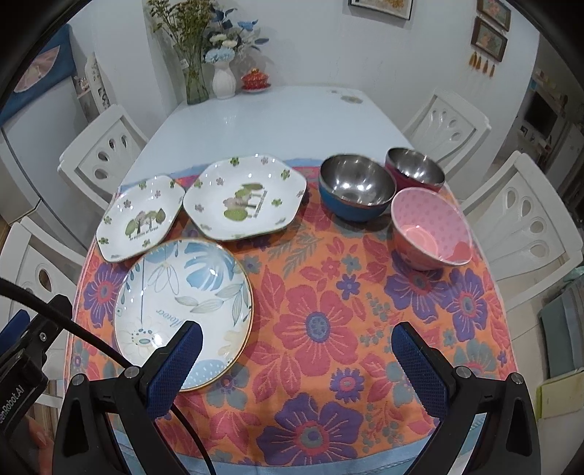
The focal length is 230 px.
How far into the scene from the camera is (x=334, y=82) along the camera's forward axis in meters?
0.733

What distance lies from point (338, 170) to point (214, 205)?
0.687 ft

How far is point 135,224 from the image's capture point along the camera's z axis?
334 mm

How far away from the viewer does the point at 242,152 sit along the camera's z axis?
446 mm

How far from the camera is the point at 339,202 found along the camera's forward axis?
0.290 m

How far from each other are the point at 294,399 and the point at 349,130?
23.81 inches

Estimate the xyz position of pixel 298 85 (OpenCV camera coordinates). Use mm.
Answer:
(19, -735, 743)

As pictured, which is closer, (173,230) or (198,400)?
(198,400)

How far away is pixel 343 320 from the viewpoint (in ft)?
0.865

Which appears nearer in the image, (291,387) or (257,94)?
(291,387)

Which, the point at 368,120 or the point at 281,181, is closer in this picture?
the point at 281,181

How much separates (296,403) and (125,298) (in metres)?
0.261

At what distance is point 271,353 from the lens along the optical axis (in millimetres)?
243

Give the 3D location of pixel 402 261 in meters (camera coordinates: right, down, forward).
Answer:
(0.161, 0.002, 0.307)

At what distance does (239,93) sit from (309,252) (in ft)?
2.599

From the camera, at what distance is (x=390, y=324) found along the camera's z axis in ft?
0.852

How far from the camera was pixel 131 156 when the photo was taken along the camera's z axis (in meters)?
0.540

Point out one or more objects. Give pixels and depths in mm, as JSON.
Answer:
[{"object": "blue steel bowl", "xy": [356, 186], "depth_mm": 343}, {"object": "flowered cloth", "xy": [329, 329], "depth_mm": 258}, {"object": "pink dotted bowl", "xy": [431, 228], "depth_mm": 323}, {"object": "small red lidded dish", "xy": [256, 80], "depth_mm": 636}, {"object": "red steel bowl", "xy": [414, 168], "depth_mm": 369}, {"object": "pale blue table", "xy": [277, 121], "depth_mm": 538}]
